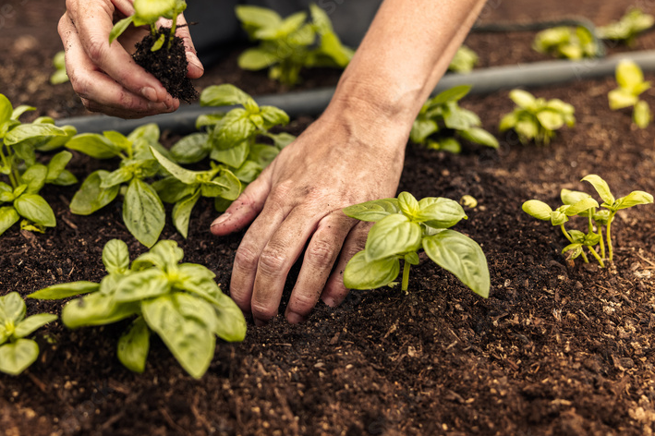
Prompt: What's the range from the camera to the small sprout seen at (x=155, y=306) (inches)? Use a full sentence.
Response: In this image, the depth of the small sprout seen at (x=155, y=306) is roughly 15.7 in.

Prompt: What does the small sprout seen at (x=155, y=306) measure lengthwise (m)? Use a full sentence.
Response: Measured end to end, the small sprout seen at (x=155, y=306) is approximately 0.124 m.

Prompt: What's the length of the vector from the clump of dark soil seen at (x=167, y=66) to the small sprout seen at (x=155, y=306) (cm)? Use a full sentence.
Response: The estimated distance from the small sprout seen at (x=155, y=306) to the clump of dark soil seen at (x=167, y=66) is 16.5 cm.

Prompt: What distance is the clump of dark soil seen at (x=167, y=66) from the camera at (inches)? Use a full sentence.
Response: The estimated depth of the clump of dark soil seen at (x=167, y=66) from the camera is 19.0 in.

